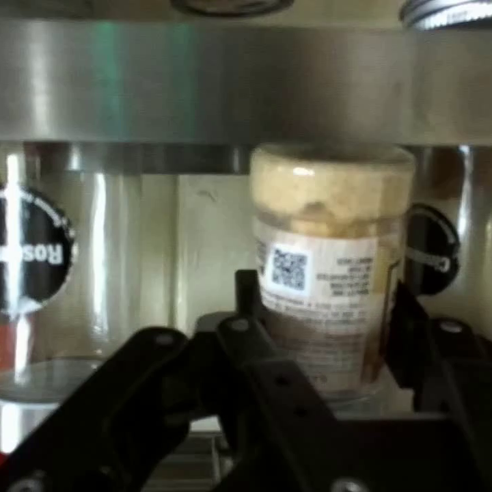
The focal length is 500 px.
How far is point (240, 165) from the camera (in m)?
0.19
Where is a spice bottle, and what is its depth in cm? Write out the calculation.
Position in the image: (332, 273)
Edge pixels: (258, 276), (397, 278)
Apparent span = √((397 - 258)² + (278 - 276)²) = 139 px
Actual span ≈ 3.6 cm
Depth = focal length · actual span / apparent span = 500 · 3.6 / 139 = 12.9 cm
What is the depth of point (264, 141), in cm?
10.5
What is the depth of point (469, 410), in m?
0.09
